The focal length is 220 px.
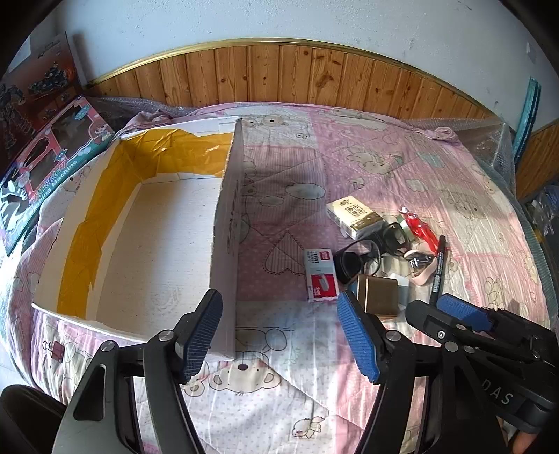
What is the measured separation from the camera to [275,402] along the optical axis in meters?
0.181

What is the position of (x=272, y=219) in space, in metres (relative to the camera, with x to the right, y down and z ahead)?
(-0.011, -0.025, 0.324)

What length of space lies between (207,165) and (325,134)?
0.316 metres

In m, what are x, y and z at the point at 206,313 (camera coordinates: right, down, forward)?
(-0.034, 0.036, 0.091)

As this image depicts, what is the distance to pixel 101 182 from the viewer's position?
23.6 cm

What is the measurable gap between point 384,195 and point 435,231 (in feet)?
0.407

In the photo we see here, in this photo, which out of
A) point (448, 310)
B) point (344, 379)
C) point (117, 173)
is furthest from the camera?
point (117, 173)

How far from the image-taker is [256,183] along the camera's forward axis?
371mm

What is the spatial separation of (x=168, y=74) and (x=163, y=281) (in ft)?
2.023

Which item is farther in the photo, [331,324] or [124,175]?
[124,175]

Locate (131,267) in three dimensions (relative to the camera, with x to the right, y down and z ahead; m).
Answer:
(-0.221, 0.046, 0.264)

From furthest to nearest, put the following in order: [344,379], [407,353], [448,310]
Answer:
[344,379] > [448,310] > [407,353]

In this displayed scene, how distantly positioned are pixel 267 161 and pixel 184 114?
39.7 cm

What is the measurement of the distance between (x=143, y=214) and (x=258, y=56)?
51.3cm

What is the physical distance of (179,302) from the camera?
0.242 metres

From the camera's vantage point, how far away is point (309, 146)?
1.477ft

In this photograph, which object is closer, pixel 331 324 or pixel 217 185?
pixel 331 324

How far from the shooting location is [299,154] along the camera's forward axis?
42.8 centimetres

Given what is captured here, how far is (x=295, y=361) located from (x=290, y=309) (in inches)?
2.47

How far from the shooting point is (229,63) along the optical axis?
45.2 cm

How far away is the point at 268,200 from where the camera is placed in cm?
34.7

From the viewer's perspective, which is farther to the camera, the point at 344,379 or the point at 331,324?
the point at 331,324

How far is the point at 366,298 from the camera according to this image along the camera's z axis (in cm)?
20.8
